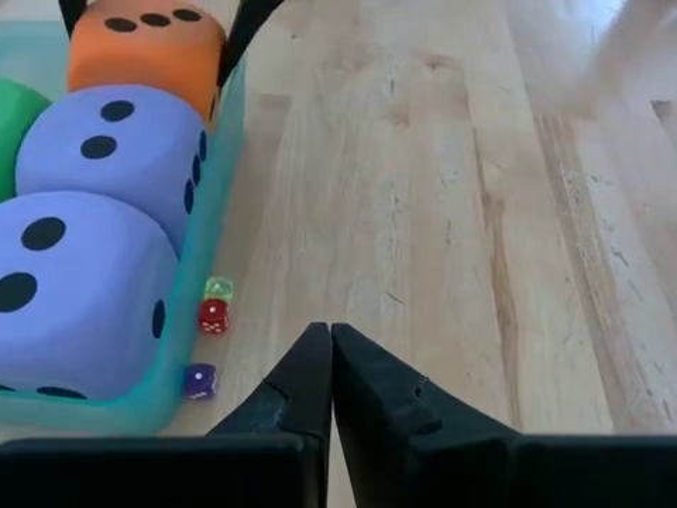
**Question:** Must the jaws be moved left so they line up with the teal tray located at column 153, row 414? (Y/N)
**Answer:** Y

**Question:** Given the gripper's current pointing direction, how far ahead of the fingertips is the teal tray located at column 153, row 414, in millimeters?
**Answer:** roughly 49 mm

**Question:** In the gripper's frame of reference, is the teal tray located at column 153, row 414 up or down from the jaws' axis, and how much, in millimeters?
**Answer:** 62 mm down

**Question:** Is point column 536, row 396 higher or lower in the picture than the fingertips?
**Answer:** lower

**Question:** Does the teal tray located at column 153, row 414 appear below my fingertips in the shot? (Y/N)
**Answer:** Y

